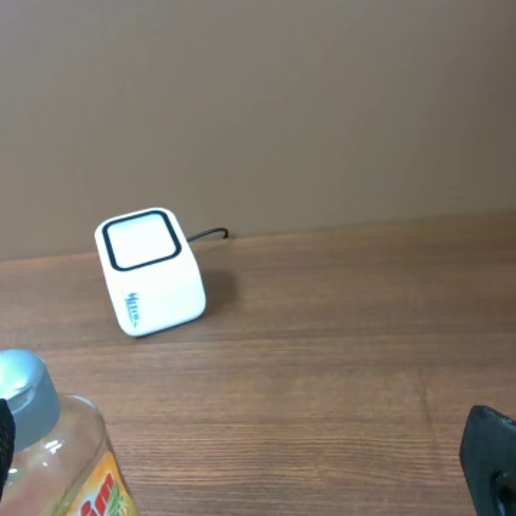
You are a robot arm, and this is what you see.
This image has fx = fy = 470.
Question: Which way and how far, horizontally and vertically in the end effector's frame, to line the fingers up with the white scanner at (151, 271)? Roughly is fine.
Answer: 9 centimeters to the left, then 13 centimeters down

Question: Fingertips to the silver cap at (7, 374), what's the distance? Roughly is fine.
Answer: 10 centimeters

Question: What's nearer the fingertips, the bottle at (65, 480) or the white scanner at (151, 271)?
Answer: the bottle

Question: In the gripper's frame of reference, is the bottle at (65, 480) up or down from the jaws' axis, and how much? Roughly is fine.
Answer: 7 centimeters down

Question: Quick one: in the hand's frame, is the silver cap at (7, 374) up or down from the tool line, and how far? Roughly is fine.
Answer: 3 centimeters down

